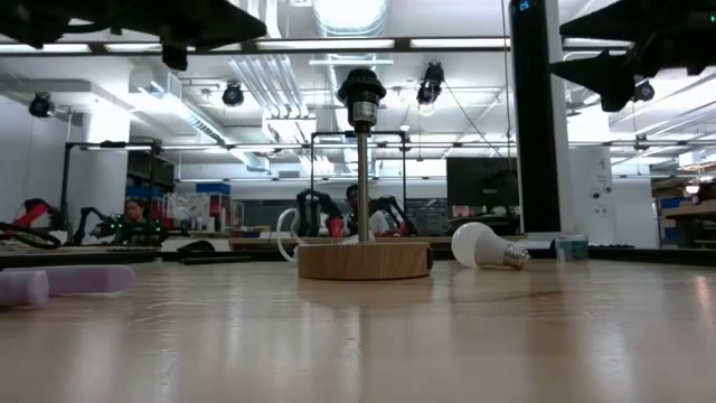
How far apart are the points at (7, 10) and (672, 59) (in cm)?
62.2
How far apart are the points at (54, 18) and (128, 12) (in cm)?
8.6
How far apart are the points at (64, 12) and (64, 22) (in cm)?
6.2
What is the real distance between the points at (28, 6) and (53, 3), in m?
0.019
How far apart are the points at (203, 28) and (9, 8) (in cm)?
14.2
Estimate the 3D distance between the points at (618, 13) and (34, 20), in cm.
56.6
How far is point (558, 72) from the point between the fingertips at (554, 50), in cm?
3.2
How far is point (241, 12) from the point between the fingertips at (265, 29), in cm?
3.3
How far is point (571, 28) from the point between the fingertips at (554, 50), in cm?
3.7
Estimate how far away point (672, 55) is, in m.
0.379
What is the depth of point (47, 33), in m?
0.350
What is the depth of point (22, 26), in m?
0.304
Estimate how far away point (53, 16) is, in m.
0.347
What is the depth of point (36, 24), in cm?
34.0
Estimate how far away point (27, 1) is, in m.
0.301
